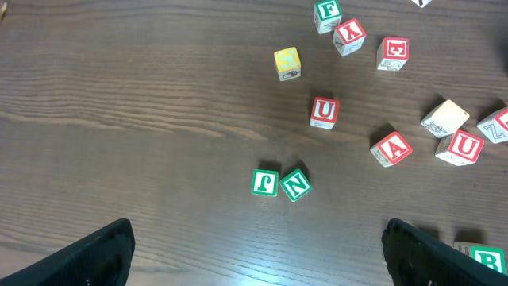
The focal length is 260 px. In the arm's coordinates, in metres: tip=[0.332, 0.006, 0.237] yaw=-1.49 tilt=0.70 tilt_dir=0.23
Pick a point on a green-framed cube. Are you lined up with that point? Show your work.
Green-framed cube: at (329, 25)
Where the gripper would land if lowered straight down: (278, 213)
Error right in the picture: about 0.074 m
Error up in the picture: about 0.255 m
Picture right, in the arm's axes = (cos(yaw), sin(yaw)) = (cos(-1.49), sin(-1.49)) = (0.081, -0.997)
Picture up, in the arm's axes = (-sin(yaw), cos(yaw)) = (0.997, 0.081)
Move = error right * picture right + error up * picture up = 0.074 * (0.081, -0.997) + 0.255 * (0.997, 0.081) = (0.260, -0.053) m
New position = tip + move = (0.332, 0.006) + (0.260, -0.053) = (0.592, -0.047) m
Length of the move = sqrt(0.260^2 + (-0.053)^2) = 0.265 m
Lined up (within 0.02 m)? 0.265 >= 0.02, so no
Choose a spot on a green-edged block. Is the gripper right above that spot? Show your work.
Green-edged block: at (295, 183)
Where the gripper would land if lowered straight down: (278, 213)
Error right in the picture: about 0.022 m
Error up in the picture: about 0.035 m
Picture right, in the arm's axes = (cos(yaw), sin(yaw)) = (cos(-1.49), sin(-1.49)) = (0.081, -0.997)
Picture up, in the arm's axes = (-sin(yaw), cos(yaw)) = (0.997, 0.081)
Move = error right * picture right + error up * picture up = 0.022 * (0.081, -0.997) + 0.035 * (0.997, 0.081) = (0.037, -0.019) m
New position = tip + move = (0.332, 0.006) + (0.037, -0.019) = (0.369, -0.013) m
Length of the move = sqrt(0.037^2 + (-0.019)^2) = 0.042 m
Lined up (within 0.02 m)? 0.042 >= 0.02, so no
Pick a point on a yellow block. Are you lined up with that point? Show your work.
Yellow block: at (286, 56)
Where the gripper would land if lowered straight down: (278, 213)
Error right in the picture: about 0.014 m
Error up in the picture: about 0.203 m
Picture right, in the arm's axes = (cos(yaw), sin(yaw)) = (cos(-1.49), sin(-1.49)) = (0.081, -0.997)
Picture up, in the arm's axes = (-sin(yaw), cos(yaw)) = (0.997, 0.081)
Move = error right * picture right + error up * picture up = 0.014 * (0.081, -0.997) + 0.203 * (0.997, 0.081) = (0.204, 0.002) m
New position = tip + move = (0.332, 0.006) + (0.204, 0.002) = (0.536, 0.008) m
Length of the move = sqrt(0.204^2 + 0.002^2) = 0.204 m
Lined up (within 0.02 m)? 0.204 >= 0.02, so no
